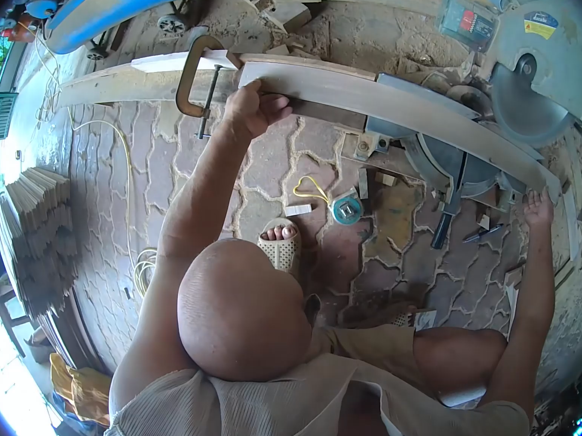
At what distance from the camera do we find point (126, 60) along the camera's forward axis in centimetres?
57.3

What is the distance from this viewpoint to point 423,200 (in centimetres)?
51.4

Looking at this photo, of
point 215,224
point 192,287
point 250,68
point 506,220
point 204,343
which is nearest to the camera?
point 204,343

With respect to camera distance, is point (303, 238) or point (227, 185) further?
point (303, 238)

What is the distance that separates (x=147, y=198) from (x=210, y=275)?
627 millimetres

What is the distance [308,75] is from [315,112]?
7.4cm

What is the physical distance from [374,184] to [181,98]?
46.8 centimetres

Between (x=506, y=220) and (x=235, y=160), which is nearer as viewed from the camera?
(x=235, y=160)

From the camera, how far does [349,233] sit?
563 mm

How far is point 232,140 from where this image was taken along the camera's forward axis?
1.125 feet

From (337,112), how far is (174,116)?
479 mm

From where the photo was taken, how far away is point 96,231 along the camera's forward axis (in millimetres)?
759

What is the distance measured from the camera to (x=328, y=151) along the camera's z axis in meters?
0.534

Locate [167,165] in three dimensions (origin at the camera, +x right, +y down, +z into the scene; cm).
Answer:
(-37.0, -15.5, 61.2)

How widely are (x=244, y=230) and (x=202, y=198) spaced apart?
0.980 ft

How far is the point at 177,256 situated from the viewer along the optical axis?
295 mm

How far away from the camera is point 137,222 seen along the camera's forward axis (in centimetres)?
68.3

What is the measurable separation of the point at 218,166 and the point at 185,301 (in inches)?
8.71

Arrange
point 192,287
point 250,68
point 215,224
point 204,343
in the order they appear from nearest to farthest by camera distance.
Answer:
point 204,343, point 192,287, point 215,224, point 250,68

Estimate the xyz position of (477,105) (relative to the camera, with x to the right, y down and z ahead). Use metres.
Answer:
(0.394, -0.238, 0.331)

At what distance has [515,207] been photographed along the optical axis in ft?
1.479

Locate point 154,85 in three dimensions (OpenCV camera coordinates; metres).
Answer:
(-0.361, -0.342, 0.456)

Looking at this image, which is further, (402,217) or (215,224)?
(402,217)
